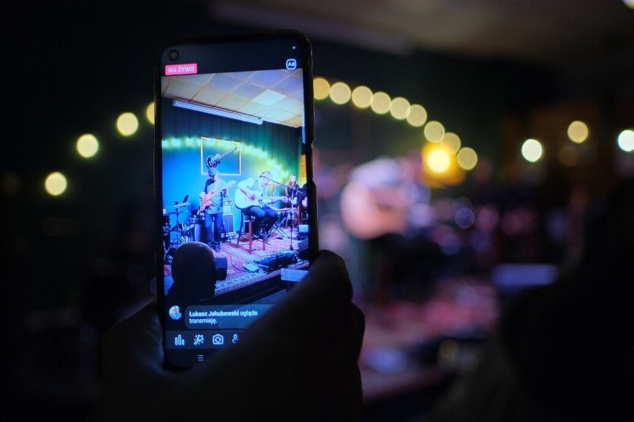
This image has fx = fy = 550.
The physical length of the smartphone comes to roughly 0.158 metres.
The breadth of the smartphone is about 0.077 metres.
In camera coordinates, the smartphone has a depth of 0.260 metres.
